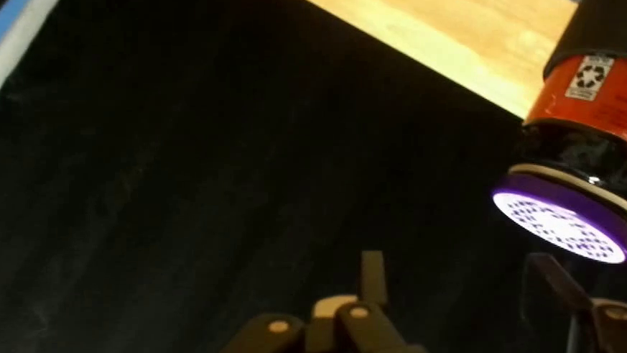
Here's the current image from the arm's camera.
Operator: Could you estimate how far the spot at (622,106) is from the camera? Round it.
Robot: About 21 cm.
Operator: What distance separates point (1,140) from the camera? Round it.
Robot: About 78 cm.
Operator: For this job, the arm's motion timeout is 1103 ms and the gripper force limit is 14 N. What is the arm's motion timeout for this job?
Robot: The arm's motion timeout is 1103 ms.
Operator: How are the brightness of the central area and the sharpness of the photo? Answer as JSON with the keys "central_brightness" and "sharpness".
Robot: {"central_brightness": "very dark", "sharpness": "somewhat soft"}
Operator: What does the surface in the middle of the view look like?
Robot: It is a dark, nearly black surface with a light wood-coloured area beyond its edge.
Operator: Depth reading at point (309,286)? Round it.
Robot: About 71 cm.
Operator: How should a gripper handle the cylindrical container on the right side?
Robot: Grip it gently but firmly around its rounded side, and keep it steady so it doesn't roll or slip.
